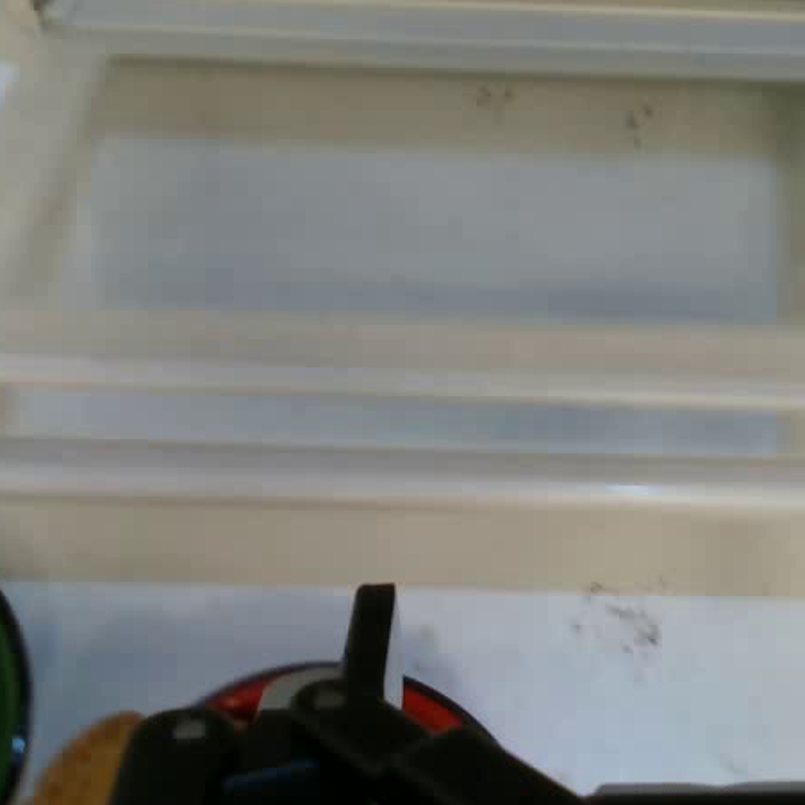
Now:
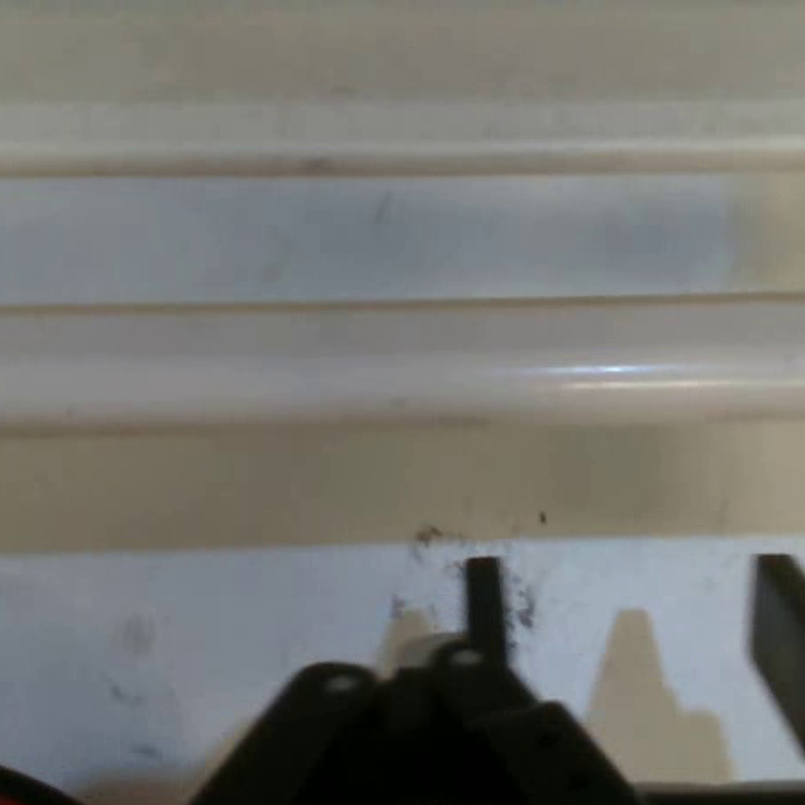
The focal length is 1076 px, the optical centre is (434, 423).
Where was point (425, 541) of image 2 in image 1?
[594, 593]
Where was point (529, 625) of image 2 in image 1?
[655, 643]
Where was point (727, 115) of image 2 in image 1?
[775, 387]
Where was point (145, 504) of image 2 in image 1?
[434, 562]
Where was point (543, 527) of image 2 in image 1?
[664, 589]
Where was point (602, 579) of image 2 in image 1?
[697, 619]
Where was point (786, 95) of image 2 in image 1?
[800, 379]
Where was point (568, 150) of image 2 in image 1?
[711, 399]
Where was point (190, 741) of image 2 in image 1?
[462, 697]
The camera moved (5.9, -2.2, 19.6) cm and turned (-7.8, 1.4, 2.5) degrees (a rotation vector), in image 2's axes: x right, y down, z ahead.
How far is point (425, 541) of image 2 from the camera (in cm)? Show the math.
In image 1: (594, 593)
Lens distortion: small
With the camera's turn undone = (594, 593) rotated by (7.8, -1.4, -2.5) degrees = (569, 438)
Shift in x = 569 - 425 = 144 px
Pixels from centre = 569 - 434 = 135 px
Depth = (focal length × move right - pixels from centre × move ahead) / shift = (1076 × 5.9 - 135 × 19.6) / 144 = (6348.4 - 2646) / 144 = 3702.4 / 144 = 25.7 cm
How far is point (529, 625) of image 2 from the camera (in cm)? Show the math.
In image 1: (655, 643)
Lens distortion: small
With the camera's turn undone = (655, 643) rotated by (7.8, -1.4, -2.5) degrees = (630, 484)
Shift in y = 484 - 625 = -141 px
Pixels from centre = 484 - 423 = 61 px
Depth = (focal length × move down - pixels from centre × move ahead) / shift = (1076 × (-2.2) - 61 × 19.6) / (-141) = (-2367.2 - 1195.6) / (-141) = -3562.8 / (-141) = 25.3 cm
